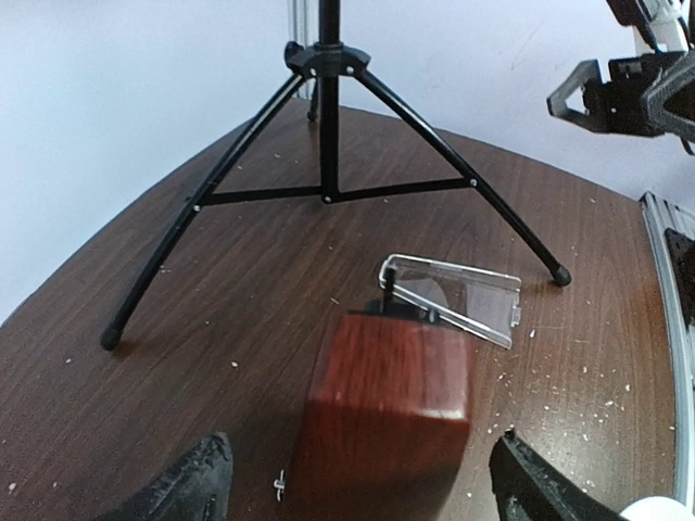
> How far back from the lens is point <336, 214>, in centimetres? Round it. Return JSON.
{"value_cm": 42}
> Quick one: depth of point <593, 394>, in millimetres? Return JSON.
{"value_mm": 274}
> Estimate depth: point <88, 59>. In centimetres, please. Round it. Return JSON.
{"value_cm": 30}
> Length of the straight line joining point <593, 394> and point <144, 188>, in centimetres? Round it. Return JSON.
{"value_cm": 60}
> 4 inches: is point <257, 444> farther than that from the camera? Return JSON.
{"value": true}
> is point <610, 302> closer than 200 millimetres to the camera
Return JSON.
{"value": false}
